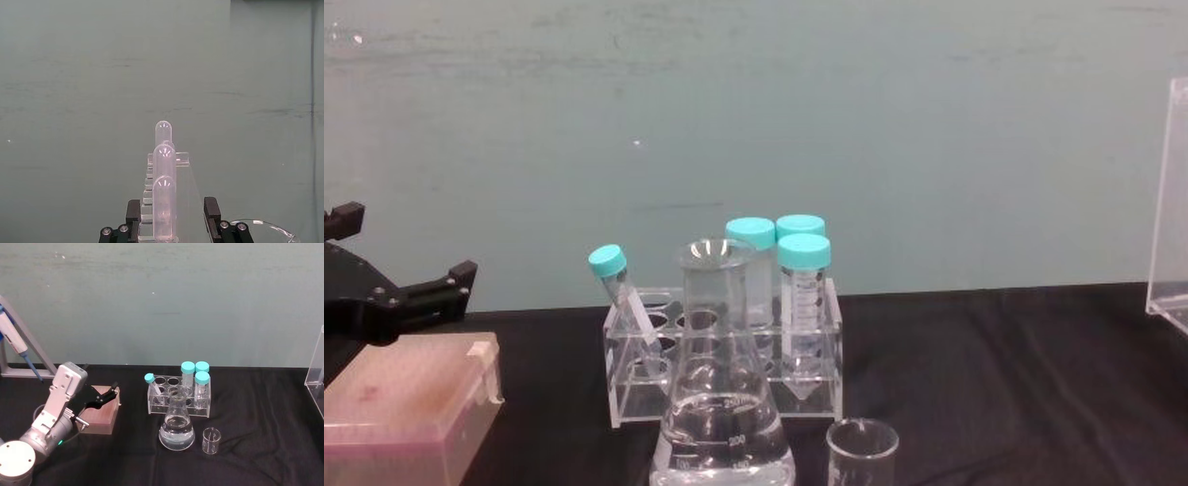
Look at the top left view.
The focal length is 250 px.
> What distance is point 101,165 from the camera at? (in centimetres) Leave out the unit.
75.5
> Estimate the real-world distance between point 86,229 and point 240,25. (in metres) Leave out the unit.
0.774
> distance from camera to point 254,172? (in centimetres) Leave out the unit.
75.4
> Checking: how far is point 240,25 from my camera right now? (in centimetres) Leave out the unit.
65.2
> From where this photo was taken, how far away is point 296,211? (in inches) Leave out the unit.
31.3
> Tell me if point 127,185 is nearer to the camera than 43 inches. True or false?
True.
